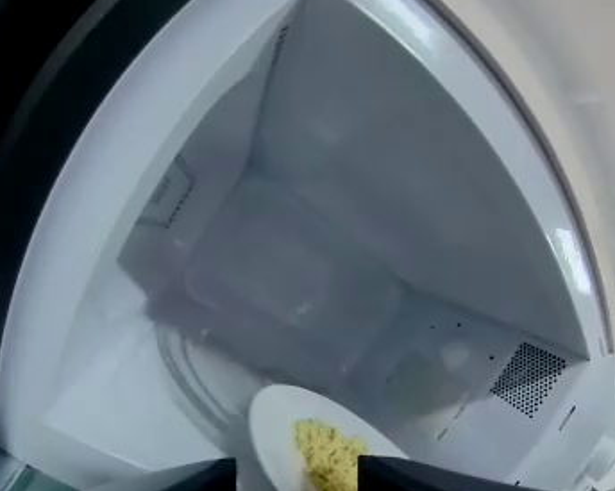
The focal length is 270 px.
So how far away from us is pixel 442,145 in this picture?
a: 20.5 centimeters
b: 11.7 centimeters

b

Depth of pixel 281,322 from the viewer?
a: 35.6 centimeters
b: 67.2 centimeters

a

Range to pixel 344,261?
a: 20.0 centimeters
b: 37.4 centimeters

b

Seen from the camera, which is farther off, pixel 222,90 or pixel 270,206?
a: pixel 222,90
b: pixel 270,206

b

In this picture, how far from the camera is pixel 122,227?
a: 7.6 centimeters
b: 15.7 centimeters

a

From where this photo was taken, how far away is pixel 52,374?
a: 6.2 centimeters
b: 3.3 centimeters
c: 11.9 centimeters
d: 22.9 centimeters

a

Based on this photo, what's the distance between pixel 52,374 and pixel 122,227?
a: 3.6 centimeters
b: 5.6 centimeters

b

